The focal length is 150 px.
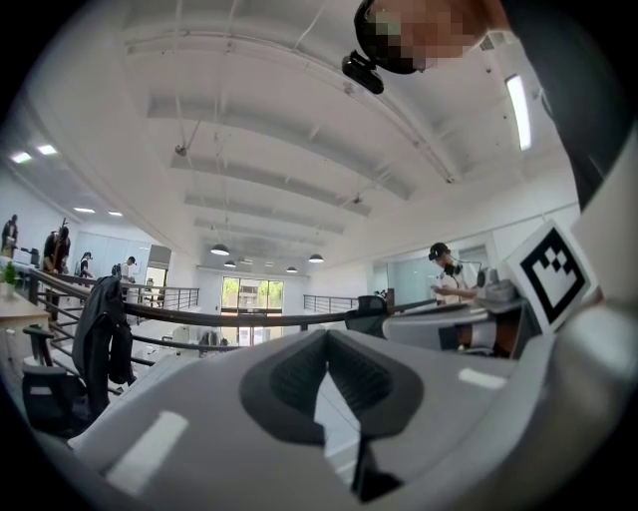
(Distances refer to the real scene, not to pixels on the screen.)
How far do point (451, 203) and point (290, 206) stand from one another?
388.8 cm

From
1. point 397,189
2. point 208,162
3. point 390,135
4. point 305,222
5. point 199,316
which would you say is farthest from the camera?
point 305,222

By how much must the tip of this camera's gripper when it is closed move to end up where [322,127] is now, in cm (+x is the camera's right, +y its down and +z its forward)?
(1.1, -200.0, 175.9)

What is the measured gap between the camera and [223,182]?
2858 mm

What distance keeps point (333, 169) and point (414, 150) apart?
5.072 ft

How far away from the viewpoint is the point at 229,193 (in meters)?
3.299

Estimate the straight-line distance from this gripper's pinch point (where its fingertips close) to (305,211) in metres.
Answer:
4.417

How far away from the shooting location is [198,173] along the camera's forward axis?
97.45 inches

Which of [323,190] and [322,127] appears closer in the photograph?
[322,127]

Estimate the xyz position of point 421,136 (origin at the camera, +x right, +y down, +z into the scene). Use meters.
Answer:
(1.452, -1.738, 1.597)

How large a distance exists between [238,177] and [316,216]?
8.090 feet

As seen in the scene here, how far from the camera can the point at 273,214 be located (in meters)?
4.250

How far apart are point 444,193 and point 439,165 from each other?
0.858 meters

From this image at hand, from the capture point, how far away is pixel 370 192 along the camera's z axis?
338.3cm

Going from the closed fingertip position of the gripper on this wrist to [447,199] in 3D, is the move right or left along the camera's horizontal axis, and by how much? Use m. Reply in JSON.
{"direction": "right", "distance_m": 2.665}

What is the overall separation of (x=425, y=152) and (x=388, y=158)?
679 millimetres

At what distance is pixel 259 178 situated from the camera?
9.516 feet

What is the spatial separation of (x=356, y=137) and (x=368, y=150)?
0.355m

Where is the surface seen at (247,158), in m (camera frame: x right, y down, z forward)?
(-1.410, -1.872, 2.420)

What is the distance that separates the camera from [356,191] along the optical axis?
3417 mm

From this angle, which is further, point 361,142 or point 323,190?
point 323,190

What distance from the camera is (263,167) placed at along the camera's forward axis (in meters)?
2.701

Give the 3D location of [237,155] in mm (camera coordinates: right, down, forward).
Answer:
(-1574, -1897, 2310)

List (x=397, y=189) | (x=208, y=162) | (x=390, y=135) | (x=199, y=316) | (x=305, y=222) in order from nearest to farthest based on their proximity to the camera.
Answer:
(x=199, y=316) → (x=390, y=135) → (x=208, y=162) → (x=397, y=189) → (x=305, y=222)

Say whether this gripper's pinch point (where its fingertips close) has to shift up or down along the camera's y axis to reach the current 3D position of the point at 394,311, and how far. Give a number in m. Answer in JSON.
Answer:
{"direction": "down", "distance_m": 0.620}

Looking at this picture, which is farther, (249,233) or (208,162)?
(249,233)

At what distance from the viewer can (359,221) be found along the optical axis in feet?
15.558
